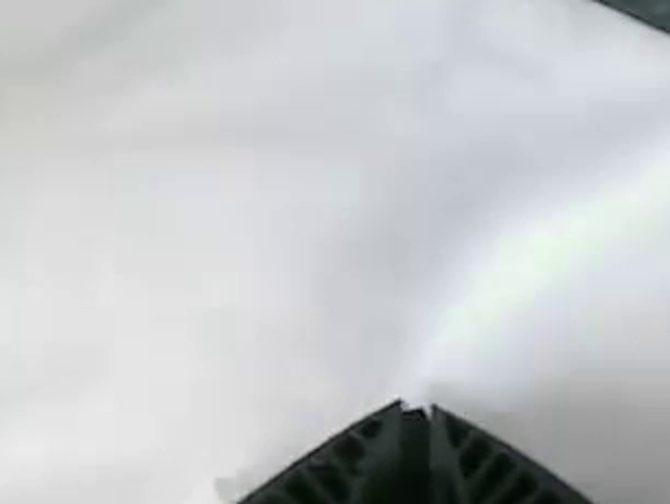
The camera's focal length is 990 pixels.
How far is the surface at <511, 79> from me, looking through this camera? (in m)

0.129 meters

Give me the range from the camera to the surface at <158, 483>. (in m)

0.152 meters

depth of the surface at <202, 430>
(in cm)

14.9 centimeters

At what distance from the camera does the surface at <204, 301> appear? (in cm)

14.2 centimeters

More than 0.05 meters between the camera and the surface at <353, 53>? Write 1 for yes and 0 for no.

1

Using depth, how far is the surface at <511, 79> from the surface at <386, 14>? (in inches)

0.7 inches

